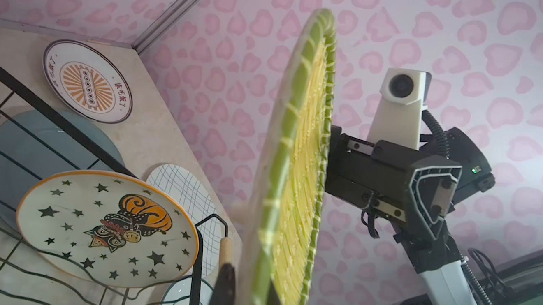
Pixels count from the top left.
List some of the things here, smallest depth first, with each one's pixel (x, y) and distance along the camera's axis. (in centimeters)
1. white plate with stars: [111, 229], 36.0 cm
2. white plate with sunburst: [84, 79], 60.1 cm

